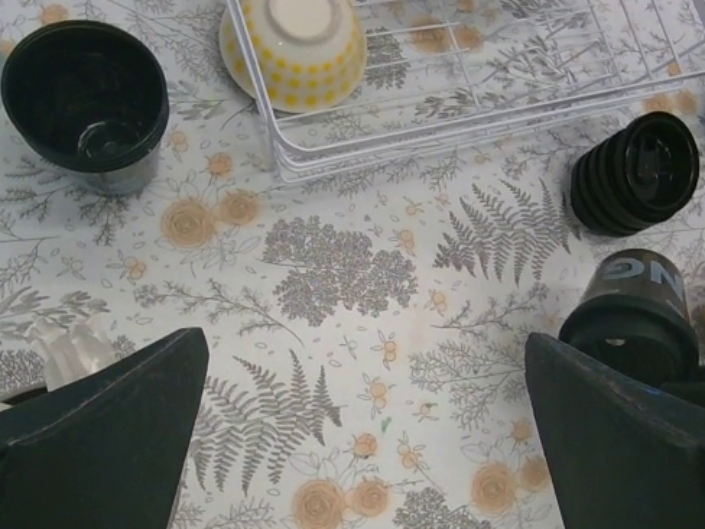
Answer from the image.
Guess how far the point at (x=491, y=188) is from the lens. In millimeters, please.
About 520 mm.
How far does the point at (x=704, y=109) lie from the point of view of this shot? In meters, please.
About 0.610 m.
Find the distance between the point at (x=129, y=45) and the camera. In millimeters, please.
About 349 mm.
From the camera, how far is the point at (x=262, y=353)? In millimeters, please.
About 437 mm.
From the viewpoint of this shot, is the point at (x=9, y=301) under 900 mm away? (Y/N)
Y.
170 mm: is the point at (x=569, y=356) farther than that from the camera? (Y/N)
N.
